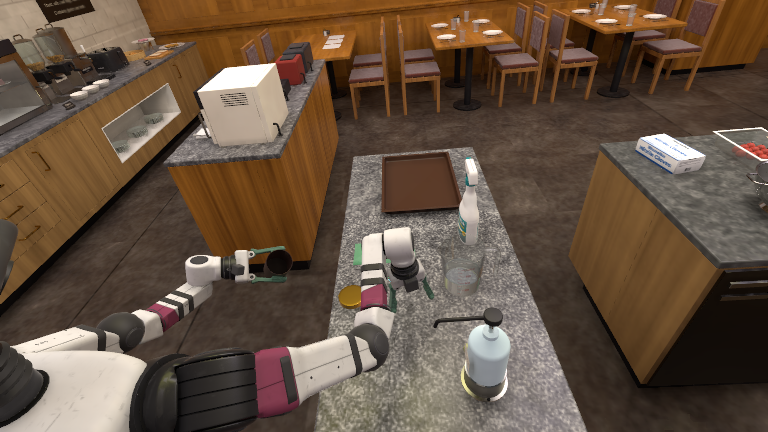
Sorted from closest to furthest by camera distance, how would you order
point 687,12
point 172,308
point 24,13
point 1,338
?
point 172,308
point 1,338
point 24,13
point 687,12

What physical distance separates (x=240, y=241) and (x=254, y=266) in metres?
0.283

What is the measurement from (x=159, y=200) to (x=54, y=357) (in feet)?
10.840

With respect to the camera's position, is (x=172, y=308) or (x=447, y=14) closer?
(x=172, y=308)

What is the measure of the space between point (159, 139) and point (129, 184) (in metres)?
0.590

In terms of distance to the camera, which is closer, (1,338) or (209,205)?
(209,205)

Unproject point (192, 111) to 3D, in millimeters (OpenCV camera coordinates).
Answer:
(-2362, -1289, 4504)

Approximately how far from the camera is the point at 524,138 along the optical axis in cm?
361.7

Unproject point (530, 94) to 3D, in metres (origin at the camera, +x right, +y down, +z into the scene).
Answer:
(1.804, -1.496, 4.497)

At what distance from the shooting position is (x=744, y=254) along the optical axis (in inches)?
43.56

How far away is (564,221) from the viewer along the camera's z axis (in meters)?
2.590

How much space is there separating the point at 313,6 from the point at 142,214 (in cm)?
335.6

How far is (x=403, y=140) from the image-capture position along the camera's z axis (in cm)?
382.5

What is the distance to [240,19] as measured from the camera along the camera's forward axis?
4.848m

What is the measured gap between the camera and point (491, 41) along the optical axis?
3758 mm

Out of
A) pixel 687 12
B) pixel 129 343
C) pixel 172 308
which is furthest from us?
pixel 687 12

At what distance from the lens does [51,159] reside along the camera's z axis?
2647 millimetres

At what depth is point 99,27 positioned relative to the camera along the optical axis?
407.1cm

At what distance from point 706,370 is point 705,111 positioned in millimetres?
3460

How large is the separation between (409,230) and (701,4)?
500.4 cm

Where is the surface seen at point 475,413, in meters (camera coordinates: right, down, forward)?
(0.196, 0.422, 0.780)

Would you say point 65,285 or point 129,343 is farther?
point 65,285

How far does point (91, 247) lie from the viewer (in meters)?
2.859
